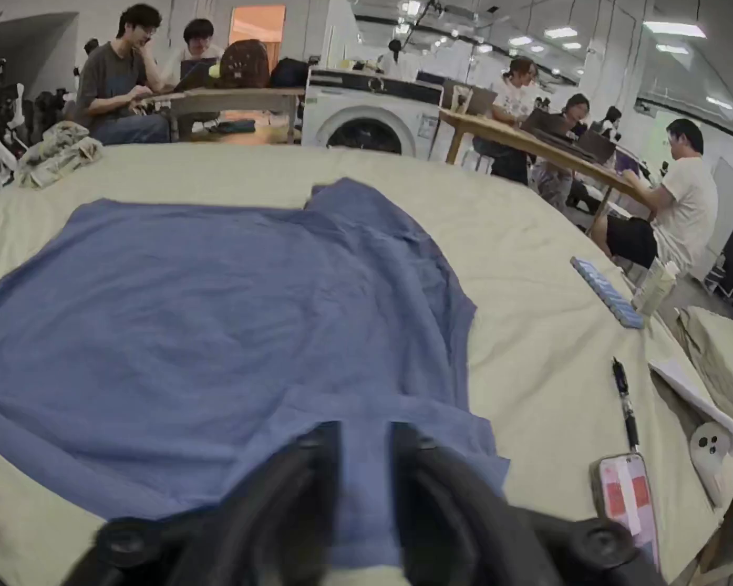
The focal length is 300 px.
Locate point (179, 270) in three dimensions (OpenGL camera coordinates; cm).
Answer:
(-22.5, 2.8, -31.4)

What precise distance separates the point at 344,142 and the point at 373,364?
1254mm

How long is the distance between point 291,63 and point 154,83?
2.692ft

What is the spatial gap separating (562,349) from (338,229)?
13.12 inches

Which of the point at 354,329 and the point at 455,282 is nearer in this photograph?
the point at 354,329

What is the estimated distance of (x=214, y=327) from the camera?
262 mm

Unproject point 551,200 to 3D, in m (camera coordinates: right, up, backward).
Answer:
(1.400, 0.702, -1.910)

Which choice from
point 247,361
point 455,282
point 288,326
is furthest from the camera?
point 455,282

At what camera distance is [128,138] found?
1.058 m

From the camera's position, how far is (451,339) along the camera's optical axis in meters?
0.287

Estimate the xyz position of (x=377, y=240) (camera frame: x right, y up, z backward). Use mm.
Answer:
(14, 70, -395)

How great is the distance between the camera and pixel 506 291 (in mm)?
389

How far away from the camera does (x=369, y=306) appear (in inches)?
12.69

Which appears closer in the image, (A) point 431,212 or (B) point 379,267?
(B) point 379,267

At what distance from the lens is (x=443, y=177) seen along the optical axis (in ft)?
2.562

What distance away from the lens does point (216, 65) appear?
1.010m

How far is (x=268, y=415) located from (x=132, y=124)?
170.1 cm

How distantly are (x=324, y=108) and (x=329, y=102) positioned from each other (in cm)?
3.9

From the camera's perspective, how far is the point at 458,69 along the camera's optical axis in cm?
581.0

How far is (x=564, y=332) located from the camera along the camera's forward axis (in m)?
0.341

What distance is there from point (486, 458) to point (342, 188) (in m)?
0.399

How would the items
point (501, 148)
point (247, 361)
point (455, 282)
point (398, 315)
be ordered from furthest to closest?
point (501, 148) > point (455, 282) > point (398, 315) > point (247, 361)

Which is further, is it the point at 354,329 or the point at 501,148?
the point at 501,148
